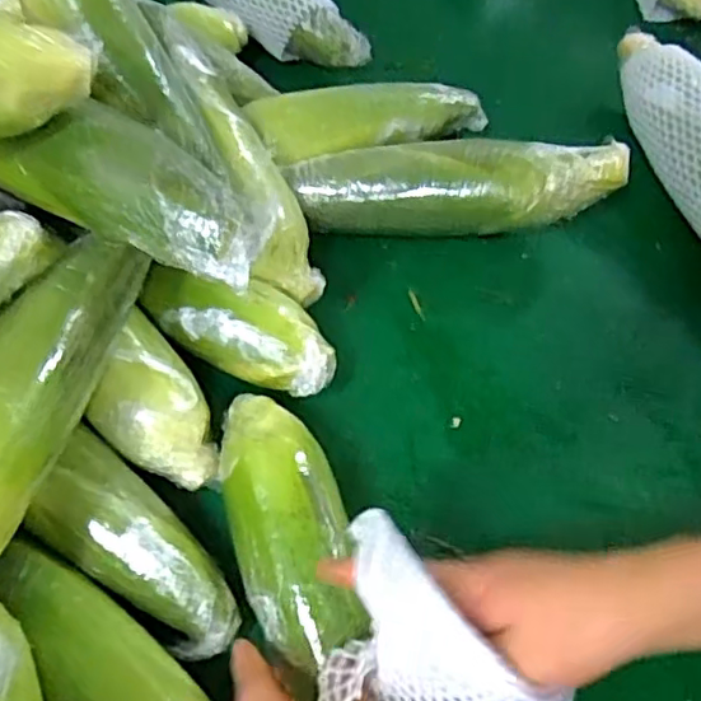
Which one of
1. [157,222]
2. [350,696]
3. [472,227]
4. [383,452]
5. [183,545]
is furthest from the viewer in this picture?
[472,227]

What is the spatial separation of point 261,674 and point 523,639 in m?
0.124

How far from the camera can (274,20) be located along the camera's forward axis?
64.3 cm

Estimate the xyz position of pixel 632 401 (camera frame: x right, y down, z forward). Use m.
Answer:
(0.204, 0.036, 0.540)

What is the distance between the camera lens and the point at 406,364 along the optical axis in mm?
525

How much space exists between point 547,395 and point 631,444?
0.065 metres

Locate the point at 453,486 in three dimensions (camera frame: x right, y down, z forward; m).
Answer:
(0.067, 0.088, 0.493)

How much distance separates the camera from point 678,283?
59.4 cm

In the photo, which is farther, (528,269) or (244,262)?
(528,269)

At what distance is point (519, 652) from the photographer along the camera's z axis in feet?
1.142

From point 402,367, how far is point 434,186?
0.134 meters

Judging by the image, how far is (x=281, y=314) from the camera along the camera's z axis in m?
0.472

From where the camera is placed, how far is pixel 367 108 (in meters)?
0.581

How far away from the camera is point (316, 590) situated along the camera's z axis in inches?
15.48

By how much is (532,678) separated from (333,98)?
1.403ft

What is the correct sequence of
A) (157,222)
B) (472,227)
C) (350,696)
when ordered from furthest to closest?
1. (472,227)
2. (157,222)
3. (350,696)

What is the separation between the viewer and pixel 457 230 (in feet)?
1.846

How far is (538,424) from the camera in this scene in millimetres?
518

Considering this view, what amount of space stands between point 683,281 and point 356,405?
11.56 inches

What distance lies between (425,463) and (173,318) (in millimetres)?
188

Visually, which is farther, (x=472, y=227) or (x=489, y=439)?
(x=472, y=227)

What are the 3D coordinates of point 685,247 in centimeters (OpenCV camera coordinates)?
(27.3, -8.4, 60.2)

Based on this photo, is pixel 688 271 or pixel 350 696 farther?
pixel 688 271
